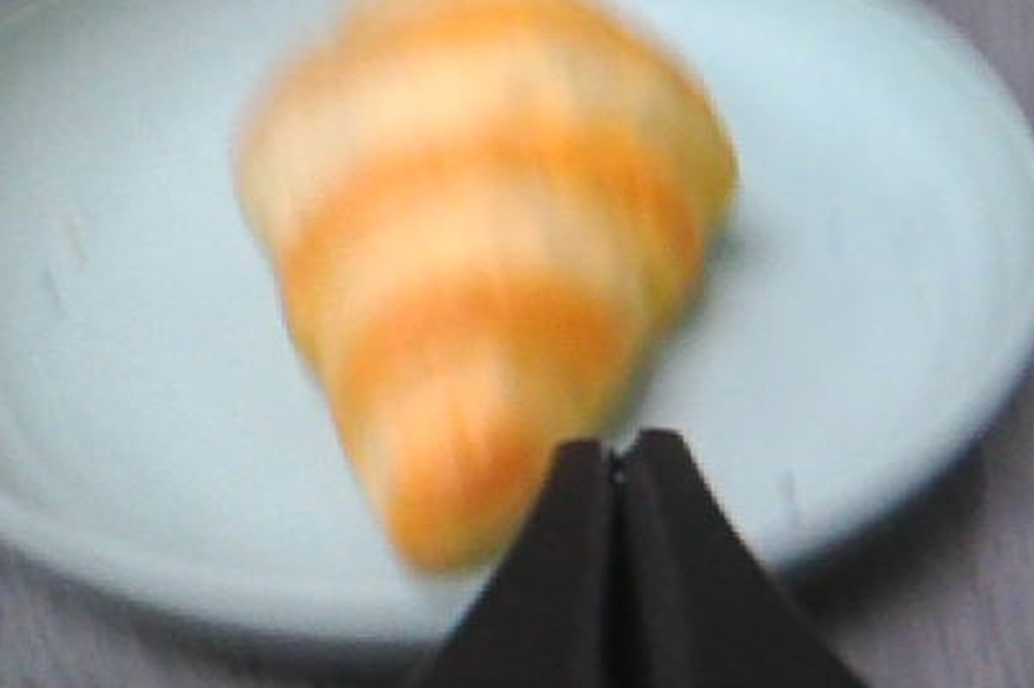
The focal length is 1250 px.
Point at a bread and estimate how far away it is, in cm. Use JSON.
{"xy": [487, 177], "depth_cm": 18.9}
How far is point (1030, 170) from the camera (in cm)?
22.2
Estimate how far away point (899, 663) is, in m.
0.17
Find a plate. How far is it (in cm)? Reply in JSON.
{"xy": [39, 274], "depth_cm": 22.2}
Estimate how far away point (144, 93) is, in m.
0.27
